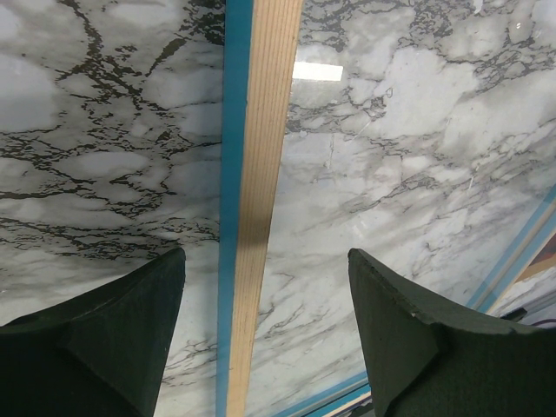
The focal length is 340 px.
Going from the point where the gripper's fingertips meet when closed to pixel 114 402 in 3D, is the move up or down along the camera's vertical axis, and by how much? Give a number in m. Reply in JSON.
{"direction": "down", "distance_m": 0.030}

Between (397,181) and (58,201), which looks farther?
(397,181)

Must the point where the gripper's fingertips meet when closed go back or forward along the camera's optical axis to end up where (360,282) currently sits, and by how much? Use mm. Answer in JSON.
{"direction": "back", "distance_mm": 23}

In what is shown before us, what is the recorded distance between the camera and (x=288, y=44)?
0.10 metres

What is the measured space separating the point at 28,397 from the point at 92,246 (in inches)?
2.94

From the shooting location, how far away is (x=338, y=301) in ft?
0.82

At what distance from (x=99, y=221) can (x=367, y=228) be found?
0.15 m

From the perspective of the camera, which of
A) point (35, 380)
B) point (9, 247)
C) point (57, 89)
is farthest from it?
point (9, 247)

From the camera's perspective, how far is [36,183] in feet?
0.35

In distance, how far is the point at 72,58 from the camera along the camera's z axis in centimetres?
9.0

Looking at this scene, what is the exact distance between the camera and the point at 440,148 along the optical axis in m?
0.19

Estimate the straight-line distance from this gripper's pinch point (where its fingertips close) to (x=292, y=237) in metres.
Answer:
0.03

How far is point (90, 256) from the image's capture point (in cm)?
13.0

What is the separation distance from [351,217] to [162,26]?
13.4 cm

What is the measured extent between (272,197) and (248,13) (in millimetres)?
67

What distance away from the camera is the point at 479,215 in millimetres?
271

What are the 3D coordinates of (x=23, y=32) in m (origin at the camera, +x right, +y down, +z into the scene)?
(-0.063, -0.044, 0.083)

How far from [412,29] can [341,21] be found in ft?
0.12

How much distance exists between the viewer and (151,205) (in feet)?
0.42

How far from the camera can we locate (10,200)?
10.5 cm

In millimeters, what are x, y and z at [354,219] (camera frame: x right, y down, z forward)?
(42, 4, 195)

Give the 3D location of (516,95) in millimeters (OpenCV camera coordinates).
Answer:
(135, -68, 193)

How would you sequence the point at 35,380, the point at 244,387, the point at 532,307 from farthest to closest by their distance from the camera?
the point at 532,307 → the point at 244,387 → the point at 35,380

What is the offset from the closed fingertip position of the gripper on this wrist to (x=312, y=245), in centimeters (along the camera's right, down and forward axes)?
(2.4, 0.0, 4.3)

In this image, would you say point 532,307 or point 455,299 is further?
point 532,307

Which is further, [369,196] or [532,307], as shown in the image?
[532,307]

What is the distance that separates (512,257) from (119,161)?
42.2 cm
